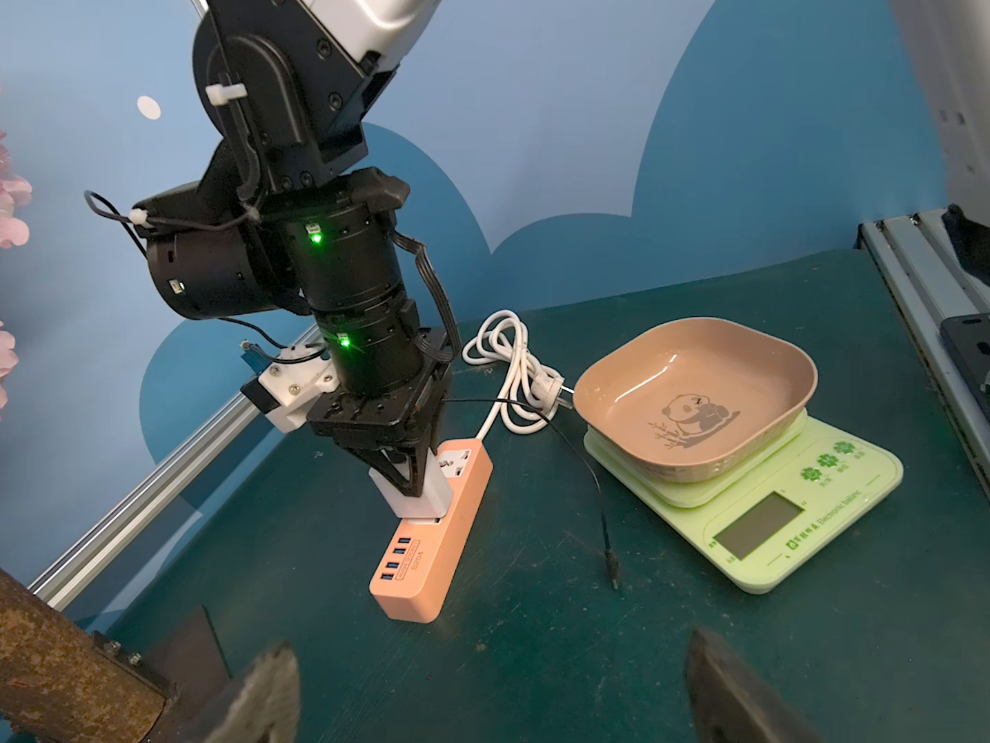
Only counting the approach direction, the pale-green electronic scale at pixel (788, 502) is forward of the fingertip plane by 16.3 cm.
In the left-right direction, the pale-green electronic scale is displaced from the claw by 18.7 cm right.
In the pointing direction, the distance still to close between the jaws and the tan panda tray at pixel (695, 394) is 25.3 cm.
Measured sideways from the fingers, the position of the tan panda tray is 16.1 cm right.
